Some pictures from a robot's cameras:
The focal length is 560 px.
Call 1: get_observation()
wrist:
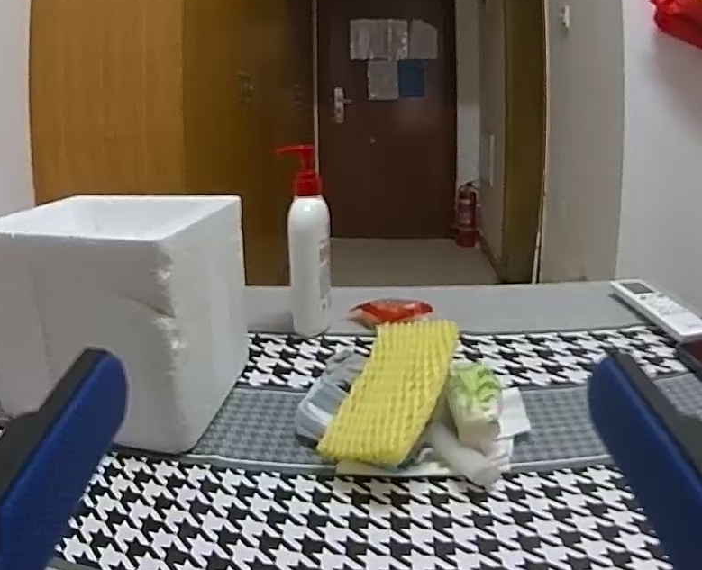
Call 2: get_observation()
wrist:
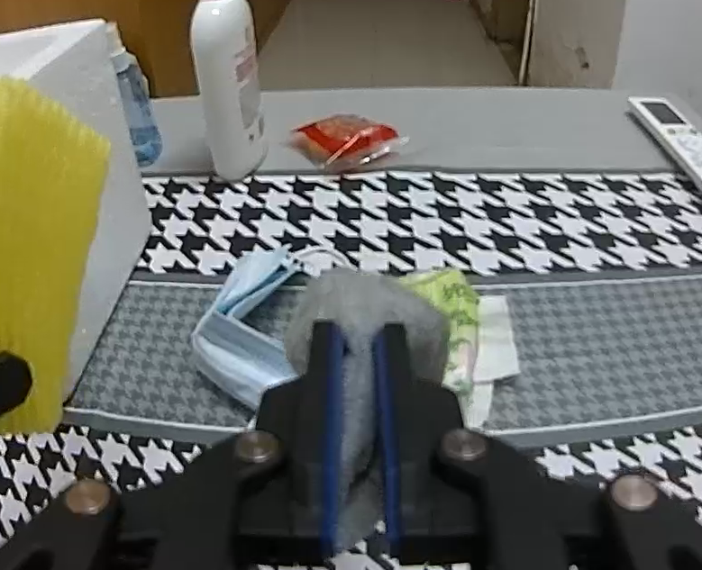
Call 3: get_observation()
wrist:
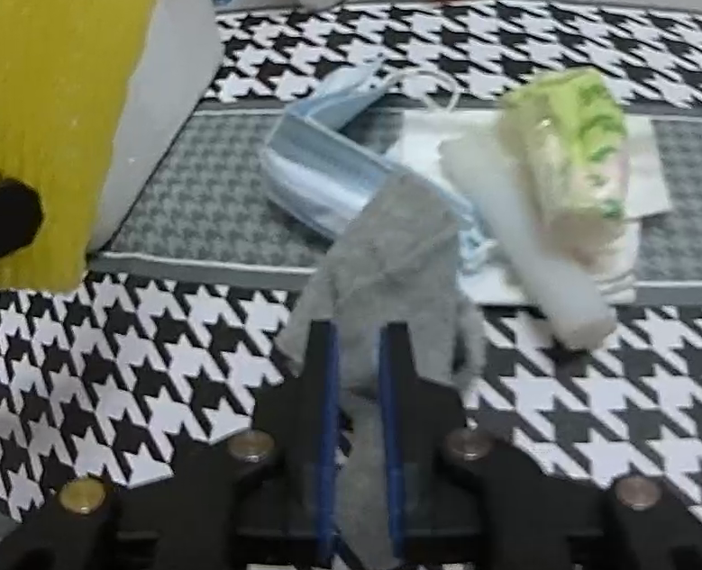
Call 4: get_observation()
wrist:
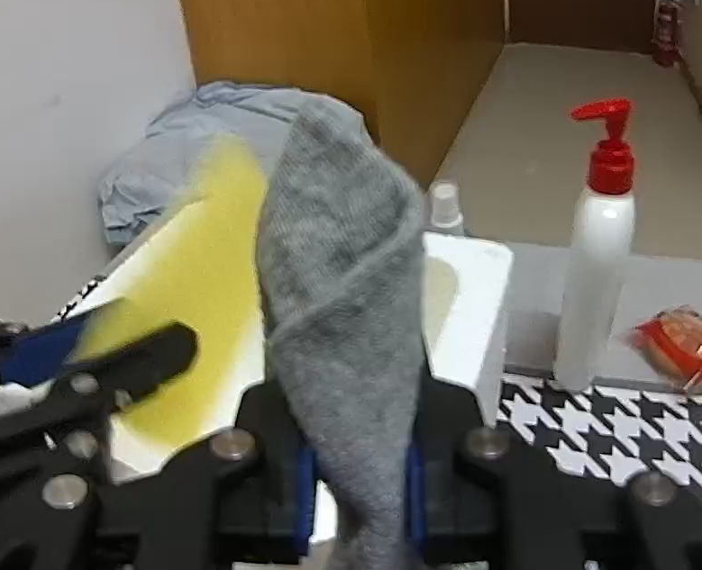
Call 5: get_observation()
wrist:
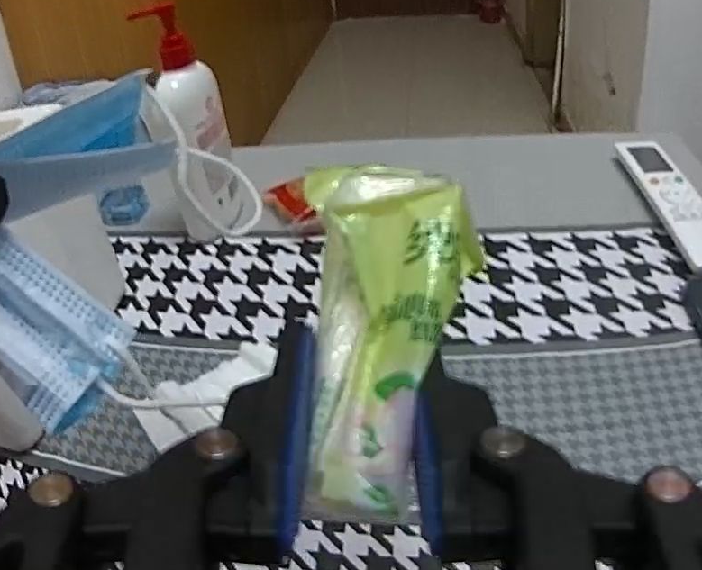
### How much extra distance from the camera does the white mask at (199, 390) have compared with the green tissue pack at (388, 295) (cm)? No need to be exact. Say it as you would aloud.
Twenty-two centimetres

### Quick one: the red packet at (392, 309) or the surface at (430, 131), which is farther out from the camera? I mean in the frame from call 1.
The surface at (430, 131)

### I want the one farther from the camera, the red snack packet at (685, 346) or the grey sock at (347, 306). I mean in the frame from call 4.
The red snack packet

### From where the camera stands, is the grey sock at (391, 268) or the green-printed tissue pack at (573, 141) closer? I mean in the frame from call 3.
The grey sock

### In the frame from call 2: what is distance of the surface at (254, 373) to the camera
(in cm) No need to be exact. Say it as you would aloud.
Twenty-seven centimetres

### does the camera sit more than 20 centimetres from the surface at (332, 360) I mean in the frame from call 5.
No

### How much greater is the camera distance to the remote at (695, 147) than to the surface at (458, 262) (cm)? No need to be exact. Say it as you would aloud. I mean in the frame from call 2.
Six centimetres

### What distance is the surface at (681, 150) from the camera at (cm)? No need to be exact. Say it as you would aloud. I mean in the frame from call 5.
Forty-eight centimetres

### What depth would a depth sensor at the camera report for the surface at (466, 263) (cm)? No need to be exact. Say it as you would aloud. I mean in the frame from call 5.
Twelve centimetres

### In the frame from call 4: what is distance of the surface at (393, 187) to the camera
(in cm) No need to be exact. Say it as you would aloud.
Nine centimetres

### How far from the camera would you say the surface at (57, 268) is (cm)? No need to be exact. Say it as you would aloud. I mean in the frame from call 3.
Fourteen centimetres

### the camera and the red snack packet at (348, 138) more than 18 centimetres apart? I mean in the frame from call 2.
Yes

